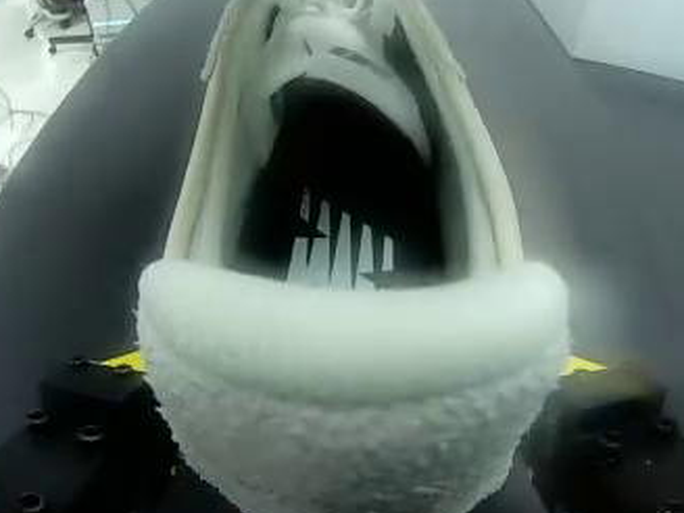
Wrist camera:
Estimate depth: pixel (40,15). In inches, please. Use a full sentence. -> Relative to the camera, pixel (40,15) sits at a depth of 77.5 inches.
Could you check which is nearer to the camera, pixel (90,184) or pixel (149,59)? Use a full sentence. -> When pixel (90,184) and pixel (149,59) are compared by distance to the camera, the closer is pixel (90,184).
Please determine whether pixel (541,74) is closer to the camera than pixel (622,167). Return a boolean. -> false
7 inches: is pixel (564,124) farther than that from the camera? Return a boolean. -> true
22 inches — is pixel (157,117) closer than that to the camera? Return a boolean. -> true
For the log: distance between pixel (157,117) and pixel (40,15)? In inches, please. Tell me briefly. -> The distance separating pixel (157,117) and pixel (40,15) is roughly 111.9 inches.
